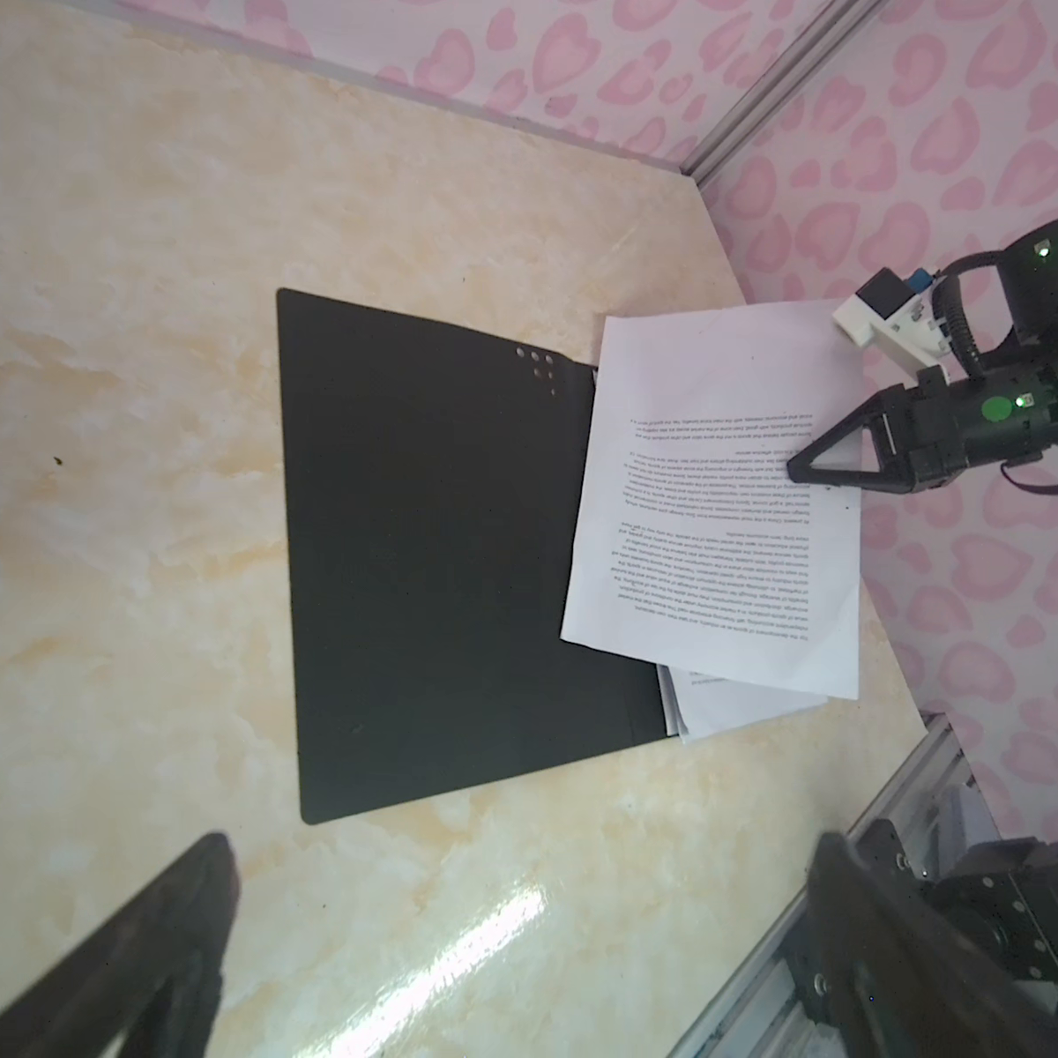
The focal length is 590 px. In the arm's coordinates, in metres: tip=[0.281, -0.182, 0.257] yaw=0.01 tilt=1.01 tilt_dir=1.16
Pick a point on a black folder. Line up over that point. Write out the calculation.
Black folder: at (435, 420)
Going straight down, the gripper lands at: (227, 835)
Gap right in the image ≈ 0.091 m
Gap up in the image ≈ 0.247 m
Image right, in the arm's axes = (cos(yaw), sin(yaw)) = (cos(0.01), sin(0.01)) = (1.000, 0.010)
Image up, in the arm's axes = (-sin(yaw), cos(yaw)) = (-0.010, 1.000)
Move = gap right × image right + gap up × image up = 0.091 × (1.000, 0.010) + 0.247 × (-0.010, 1.000) = (0.089, 0.248) m
New position = tip + move = (0.281, -0.182) + (0.089, 0.248) = (0.370, 0.066) m
Distance to move = √(0.089² + 0.248²) = 0.263 m
Already lined up (within 0.02 m)? 0.263 ≥ 0.02, so no
